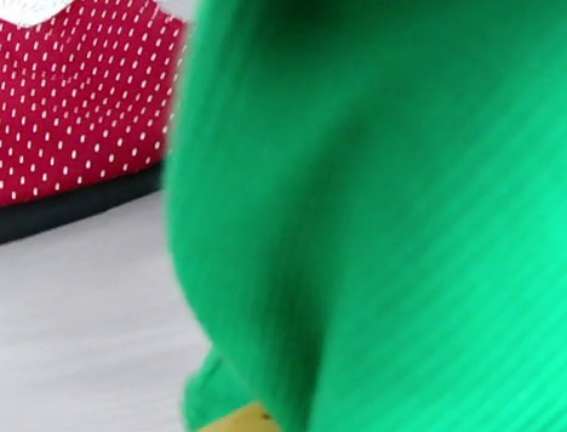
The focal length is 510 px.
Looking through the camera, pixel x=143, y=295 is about 32.6 cm away.
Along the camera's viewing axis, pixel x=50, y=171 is 32.6 cm out.
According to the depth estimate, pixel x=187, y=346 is 31.1 cm from the camera.
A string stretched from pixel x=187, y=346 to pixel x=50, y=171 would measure 15.1 cm.
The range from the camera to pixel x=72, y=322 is 30.7 cm.
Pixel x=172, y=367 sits 30.1 cm from the camera.
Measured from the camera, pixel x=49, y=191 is 32.4 cm away.
